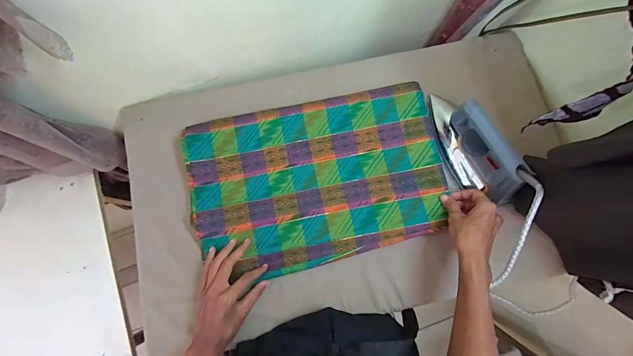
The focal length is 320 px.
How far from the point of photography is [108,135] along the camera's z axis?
2.094 feet

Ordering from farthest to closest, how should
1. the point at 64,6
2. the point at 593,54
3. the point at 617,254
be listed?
1. the point at 593,54
2. the point at 617,254
3. the point at 64,6

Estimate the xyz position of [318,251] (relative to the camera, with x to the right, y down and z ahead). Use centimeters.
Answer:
(0.3, 12.6, 54.2)

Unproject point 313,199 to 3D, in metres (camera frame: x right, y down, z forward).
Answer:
(-0.005, 0.038, 0.556)

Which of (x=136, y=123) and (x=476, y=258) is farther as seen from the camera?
(x=136, y=123)

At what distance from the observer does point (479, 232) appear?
1.508 feet

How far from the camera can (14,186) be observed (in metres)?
0.658

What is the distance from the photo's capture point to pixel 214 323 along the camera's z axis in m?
0.462

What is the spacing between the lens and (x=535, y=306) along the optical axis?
1.966ft

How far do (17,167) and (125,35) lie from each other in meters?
0.399

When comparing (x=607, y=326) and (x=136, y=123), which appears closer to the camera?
(x=136, y=123)

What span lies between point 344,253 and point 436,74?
0.394 meters

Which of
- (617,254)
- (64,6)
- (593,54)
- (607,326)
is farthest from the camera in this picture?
(607,326)

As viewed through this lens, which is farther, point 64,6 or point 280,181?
point 280,181

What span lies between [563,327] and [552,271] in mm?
424

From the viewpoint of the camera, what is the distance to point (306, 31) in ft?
1.915

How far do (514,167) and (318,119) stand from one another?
326mm

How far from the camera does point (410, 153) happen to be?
56.9cm

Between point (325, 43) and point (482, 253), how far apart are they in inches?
18.44

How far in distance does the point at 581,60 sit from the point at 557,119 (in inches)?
10.79

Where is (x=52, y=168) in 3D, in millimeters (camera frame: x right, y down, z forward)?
(-564, -21, 674)

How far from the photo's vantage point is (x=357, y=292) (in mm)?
545

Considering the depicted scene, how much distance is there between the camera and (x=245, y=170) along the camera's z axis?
56.8cm
